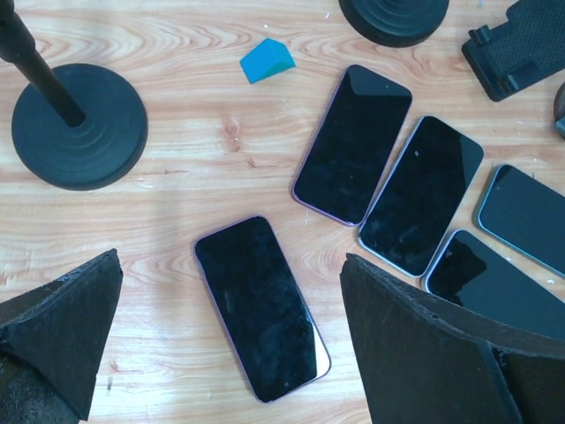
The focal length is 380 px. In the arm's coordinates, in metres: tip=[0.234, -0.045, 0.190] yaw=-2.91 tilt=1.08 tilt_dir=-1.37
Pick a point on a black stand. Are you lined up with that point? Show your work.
Black stand: pixel (538, 40)
Where the gripper would land if lowered straight down: (215, 274)
Offset right in the picture ≈ 0.274 m
Offset up in the picture ≈ 0.205 m
Picture right, in the arm's axes = (cos(yaw), sin(yaw)) = (cos(-2.91), sin(-2.91)) = (-0.973, -0.230)
Picture up, in the arm's axes = (-sin(yaw), cos(yaw)) = (0.230, -0.973)
Move = offset right × picture right + offset up × picture up = 0.274 × (-0.973, -0.230) + 0.205 × (0.230, -0.973) = (-0.219, -0.262) m
New position = tip + move = (0.234, -0.045) + (-0.219, -0.262) = (0.015, -0.307) m
Length of the move = √((-0.219)² + (-0.262)²) = 0.341 m
Lined up (within 0.02 m)? 0.341 ≥ 0.02, so no
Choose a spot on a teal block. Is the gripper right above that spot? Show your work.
Teal block: pixel (267, 60)
Where the gripper would land if lowered straight down: (215, 274)
Offset right in the picture ≈ 0.041 m
Offset up in the picture ≈ 0.192 m
Picture right, in the arm's axes = (cos(yaw), sin(yaw)) = (cos(-2.91), sin(-2.91)) = (-0.973, -0.230)
Picture up, in the arm's axes = (-sin(yaw), cos(yaw)) = (0.230, -0.973)
Move = offset right × picture right + offset up × picture up = 0.041 × (-0.973, -0.230) + 0.192 × (0.230, -0.973) = (0.004, -0.196) m
New position = tip + move = (0.234, -0.045) + (0.004, -0.196) = (0.238, -0.241) m
Length of the move = √(0.004² + (-0.196)²) = 0.196 m
Lined up (within 0.02 m)? 0.196 ≥ 0.02, so no
